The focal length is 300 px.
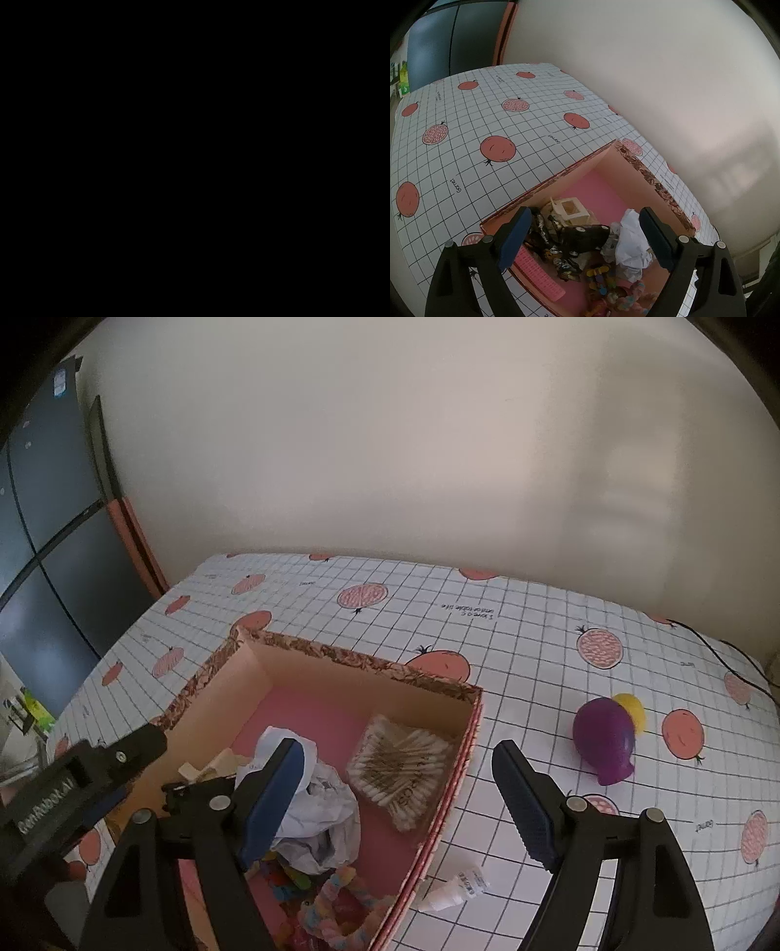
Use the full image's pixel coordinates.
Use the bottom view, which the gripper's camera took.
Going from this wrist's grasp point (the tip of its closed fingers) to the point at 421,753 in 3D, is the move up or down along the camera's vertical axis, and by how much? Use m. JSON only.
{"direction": "down", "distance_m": 0.039}

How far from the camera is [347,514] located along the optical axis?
48.5 centimetres

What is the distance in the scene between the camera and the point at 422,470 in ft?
1.256

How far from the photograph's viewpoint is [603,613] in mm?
335

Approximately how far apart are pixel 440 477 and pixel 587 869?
461 millimetres

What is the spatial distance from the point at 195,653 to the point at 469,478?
1.585 ft

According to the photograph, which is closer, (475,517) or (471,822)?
(471,822)

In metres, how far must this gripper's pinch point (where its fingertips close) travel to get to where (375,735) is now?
0.118

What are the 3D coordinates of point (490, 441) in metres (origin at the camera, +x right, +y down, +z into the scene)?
(0.128, -0.294, 0.314)

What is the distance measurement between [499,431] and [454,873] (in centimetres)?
48.6

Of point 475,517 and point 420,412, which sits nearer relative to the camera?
point 420,412

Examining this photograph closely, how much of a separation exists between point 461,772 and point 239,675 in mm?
230

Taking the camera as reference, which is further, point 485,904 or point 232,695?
point 232,695

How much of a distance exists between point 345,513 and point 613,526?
17.45 inches

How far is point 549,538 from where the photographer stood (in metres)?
0.374

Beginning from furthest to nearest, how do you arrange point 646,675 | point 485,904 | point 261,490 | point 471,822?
point 261,490 → point 646,675 → point 471,822 → point 485,904

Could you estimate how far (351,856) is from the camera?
0.571 ft

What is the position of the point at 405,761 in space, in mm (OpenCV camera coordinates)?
(8, 81, 222)

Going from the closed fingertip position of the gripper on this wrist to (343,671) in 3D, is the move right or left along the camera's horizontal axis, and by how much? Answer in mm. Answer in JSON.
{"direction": "left", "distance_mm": 41}

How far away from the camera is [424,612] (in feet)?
1.234

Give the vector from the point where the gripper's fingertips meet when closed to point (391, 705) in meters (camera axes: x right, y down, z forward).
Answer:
(-0.005, 0.002, 0.107)

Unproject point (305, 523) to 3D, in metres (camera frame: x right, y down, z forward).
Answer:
(-0.178, -0.265, 0.532)

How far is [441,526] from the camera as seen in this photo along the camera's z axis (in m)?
0.436

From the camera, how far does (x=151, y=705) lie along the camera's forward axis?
0.319 m

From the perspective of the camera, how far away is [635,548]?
1.016ft

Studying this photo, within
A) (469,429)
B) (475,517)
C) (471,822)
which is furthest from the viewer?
(475,517)

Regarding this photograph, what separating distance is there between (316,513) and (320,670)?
15.55 inches
